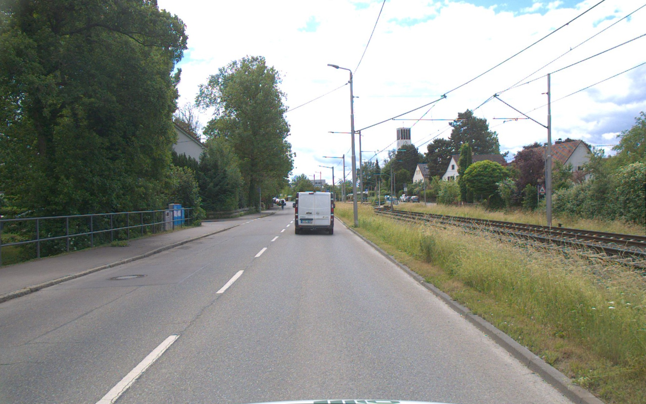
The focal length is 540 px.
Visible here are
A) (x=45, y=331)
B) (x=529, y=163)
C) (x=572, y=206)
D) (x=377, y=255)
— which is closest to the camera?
(x=45, y=331)

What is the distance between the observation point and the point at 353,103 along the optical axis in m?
31.7

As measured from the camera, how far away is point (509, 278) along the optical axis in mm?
8446

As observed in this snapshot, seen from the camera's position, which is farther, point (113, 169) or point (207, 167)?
point (207, 167)

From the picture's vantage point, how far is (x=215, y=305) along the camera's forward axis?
26.5ft

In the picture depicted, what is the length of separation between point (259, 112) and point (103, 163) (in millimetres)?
46702

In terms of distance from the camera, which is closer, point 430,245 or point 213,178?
point 430,245

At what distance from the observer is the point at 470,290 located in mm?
8763

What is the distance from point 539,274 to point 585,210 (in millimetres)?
37659

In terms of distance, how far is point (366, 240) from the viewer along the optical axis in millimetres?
21920

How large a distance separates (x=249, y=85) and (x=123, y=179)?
47.3m

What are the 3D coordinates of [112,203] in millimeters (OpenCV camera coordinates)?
(-8973, 192, 22588)

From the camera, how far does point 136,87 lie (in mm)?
19222

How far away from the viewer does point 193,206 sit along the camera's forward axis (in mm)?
35985

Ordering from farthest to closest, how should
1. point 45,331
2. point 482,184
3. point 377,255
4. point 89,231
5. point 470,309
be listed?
point 482,184
point 89,231
point 377,255
point 470,309
point 45,331

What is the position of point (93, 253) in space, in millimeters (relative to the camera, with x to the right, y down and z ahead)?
(-7559, 1678, 17497)

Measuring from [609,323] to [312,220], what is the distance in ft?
64.3

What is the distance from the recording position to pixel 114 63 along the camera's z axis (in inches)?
743

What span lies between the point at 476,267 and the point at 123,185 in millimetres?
19617

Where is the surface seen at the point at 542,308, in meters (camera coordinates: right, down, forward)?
(2.67, 1.30, 6.78)

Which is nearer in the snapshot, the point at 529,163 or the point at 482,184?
the point at 529,163

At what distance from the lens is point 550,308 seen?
22.4 feet

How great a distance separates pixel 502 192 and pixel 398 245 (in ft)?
145
